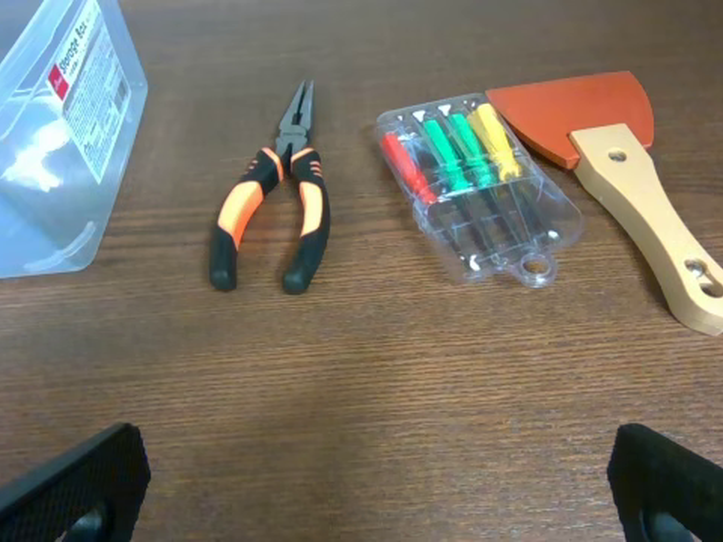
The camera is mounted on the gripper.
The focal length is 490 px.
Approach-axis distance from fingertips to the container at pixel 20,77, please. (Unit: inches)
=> 5.5 in.
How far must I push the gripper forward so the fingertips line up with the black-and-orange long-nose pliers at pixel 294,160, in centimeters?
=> 20.6 cm.
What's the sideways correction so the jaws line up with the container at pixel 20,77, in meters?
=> 0.144 m to the left.
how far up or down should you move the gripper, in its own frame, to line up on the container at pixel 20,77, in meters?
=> 0.060 m up.
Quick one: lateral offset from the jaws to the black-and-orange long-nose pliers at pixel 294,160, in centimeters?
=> 4.5 cm to the left.
